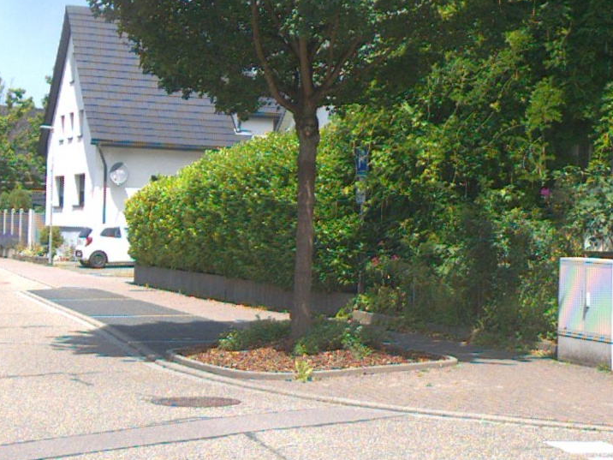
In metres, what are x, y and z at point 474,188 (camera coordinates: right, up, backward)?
(2.72, 0.64, -22.41)

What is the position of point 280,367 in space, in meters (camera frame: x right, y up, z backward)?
(-0.27, -1.35, -14.17)

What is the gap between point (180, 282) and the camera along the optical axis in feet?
110

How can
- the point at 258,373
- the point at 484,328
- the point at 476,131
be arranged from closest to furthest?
the point at 258,373 → the point at 484,328 → the point at 476,131

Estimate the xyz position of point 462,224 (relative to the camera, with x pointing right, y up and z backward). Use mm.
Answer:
(2188, 81, -19366)

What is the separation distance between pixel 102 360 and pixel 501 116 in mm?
8290

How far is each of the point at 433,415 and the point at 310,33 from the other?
563cm

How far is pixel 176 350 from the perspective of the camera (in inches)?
630

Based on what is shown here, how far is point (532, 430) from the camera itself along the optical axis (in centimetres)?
1105

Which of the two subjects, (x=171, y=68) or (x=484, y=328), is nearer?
(x=171, y=68)

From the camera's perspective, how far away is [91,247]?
160 ft

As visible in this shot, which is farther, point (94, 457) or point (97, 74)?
point (97, 74)

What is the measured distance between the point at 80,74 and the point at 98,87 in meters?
1.88

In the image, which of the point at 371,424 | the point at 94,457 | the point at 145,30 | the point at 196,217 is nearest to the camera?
the point at 94,457

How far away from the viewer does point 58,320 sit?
2257cm

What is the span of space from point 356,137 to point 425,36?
28.2 ft

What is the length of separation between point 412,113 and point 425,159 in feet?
2.37

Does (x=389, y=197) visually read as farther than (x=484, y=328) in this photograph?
Yes

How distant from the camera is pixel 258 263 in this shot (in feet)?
88.6

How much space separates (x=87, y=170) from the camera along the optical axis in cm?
5316

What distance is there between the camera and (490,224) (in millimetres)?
18956

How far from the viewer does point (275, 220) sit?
25.2 m

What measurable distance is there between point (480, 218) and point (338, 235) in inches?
178
